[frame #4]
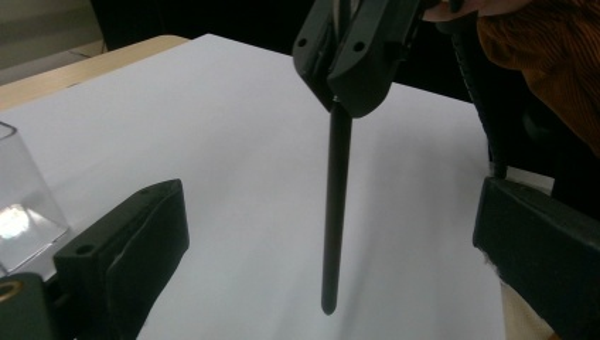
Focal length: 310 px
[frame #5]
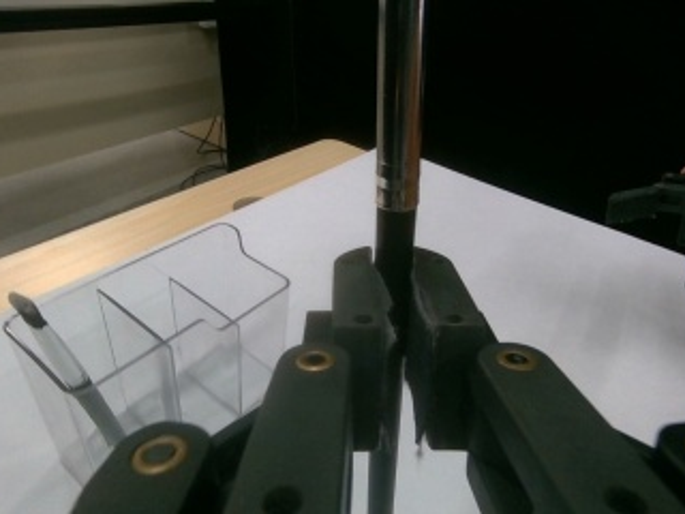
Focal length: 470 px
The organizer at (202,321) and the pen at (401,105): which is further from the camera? the organizer
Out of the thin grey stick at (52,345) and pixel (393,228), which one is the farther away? the thin grey stick at (52,345)
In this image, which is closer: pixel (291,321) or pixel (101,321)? pixel (101,321)
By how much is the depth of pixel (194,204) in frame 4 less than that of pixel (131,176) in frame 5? 1596 mm
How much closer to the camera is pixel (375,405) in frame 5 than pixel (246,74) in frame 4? 384 mm
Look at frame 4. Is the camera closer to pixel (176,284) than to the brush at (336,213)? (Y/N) N
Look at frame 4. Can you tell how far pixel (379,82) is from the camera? 89 mm
